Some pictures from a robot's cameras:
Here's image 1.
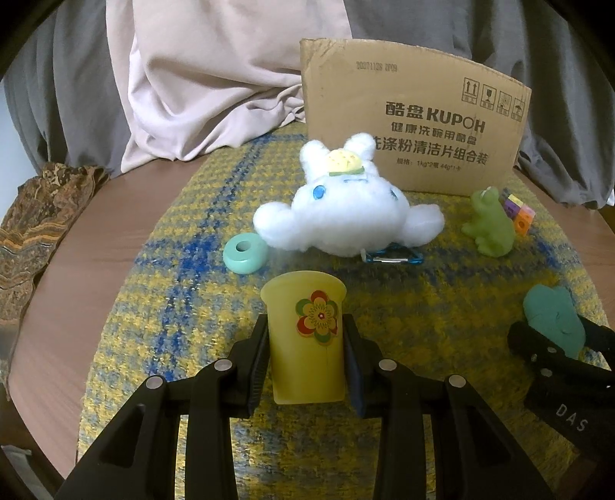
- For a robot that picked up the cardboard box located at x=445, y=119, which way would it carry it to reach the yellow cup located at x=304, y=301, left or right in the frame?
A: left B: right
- A
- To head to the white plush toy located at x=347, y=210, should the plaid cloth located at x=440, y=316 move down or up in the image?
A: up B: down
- A
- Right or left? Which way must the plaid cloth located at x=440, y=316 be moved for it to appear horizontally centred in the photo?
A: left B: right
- A
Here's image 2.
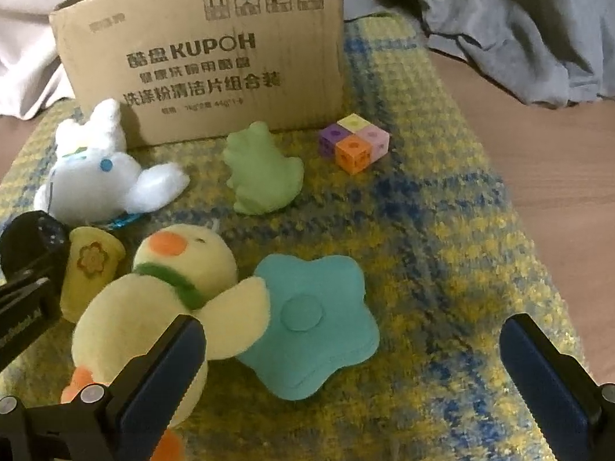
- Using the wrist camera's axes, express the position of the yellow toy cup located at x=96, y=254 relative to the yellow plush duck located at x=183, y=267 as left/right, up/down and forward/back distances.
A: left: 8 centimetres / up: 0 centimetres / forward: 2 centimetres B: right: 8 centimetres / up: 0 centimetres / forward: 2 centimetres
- A
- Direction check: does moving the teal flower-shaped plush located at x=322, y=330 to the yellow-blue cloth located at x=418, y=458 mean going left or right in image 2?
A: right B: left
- A
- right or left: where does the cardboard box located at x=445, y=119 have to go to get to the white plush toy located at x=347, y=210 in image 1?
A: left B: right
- A
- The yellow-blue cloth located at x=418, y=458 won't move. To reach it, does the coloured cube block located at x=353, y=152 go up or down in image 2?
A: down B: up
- A
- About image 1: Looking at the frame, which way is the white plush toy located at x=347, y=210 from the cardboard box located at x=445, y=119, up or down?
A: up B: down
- B
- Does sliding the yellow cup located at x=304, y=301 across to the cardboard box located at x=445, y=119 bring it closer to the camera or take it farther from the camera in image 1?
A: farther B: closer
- A
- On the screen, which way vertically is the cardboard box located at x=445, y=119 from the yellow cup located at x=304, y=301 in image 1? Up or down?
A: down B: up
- B
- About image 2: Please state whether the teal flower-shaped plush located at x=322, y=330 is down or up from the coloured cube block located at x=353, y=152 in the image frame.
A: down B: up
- A
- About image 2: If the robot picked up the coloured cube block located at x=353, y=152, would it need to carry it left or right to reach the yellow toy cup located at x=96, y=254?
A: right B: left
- B
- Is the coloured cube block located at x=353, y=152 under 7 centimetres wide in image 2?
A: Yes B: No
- A
